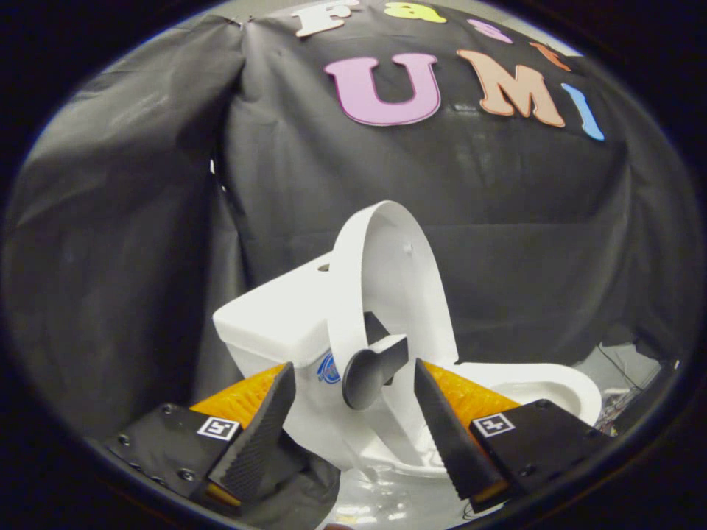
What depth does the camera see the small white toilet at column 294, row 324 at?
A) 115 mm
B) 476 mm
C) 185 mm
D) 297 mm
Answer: C
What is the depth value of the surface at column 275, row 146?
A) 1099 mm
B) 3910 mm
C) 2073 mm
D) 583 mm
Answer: D
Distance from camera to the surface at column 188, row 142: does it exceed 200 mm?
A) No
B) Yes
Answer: B
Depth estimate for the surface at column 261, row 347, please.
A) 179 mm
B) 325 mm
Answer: A
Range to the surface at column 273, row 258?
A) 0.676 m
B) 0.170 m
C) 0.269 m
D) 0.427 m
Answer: A
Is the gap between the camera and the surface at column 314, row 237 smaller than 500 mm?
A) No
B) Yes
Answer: A
